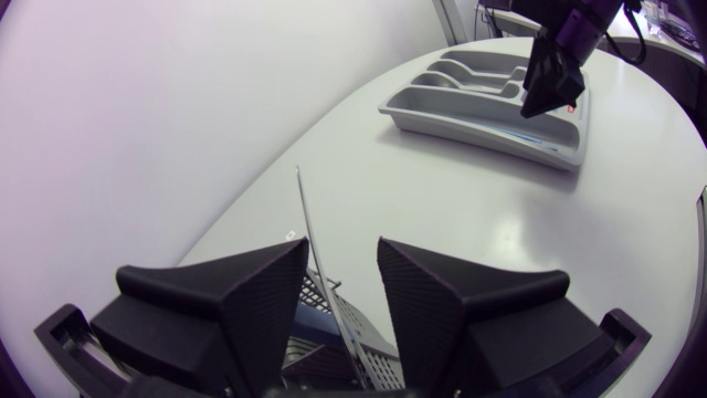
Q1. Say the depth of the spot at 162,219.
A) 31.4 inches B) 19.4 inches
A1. B) 19.4 inches

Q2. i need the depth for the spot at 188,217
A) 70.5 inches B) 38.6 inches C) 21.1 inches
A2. C) 21.1 inches

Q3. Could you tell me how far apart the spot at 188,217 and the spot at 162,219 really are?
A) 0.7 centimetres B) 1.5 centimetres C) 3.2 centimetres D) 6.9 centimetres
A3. D) 6.9 centimetres

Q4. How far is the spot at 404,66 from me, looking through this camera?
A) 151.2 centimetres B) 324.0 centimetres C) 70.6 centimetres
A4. C) 70.6 centimetres

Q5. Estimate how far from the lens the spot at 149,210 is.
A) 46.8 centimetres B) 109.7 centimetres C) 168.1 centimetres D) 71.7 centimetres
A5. A) 46.8 centimetres

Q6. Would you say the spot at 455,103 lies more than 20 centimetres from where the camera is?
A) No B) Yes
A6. B) Yes

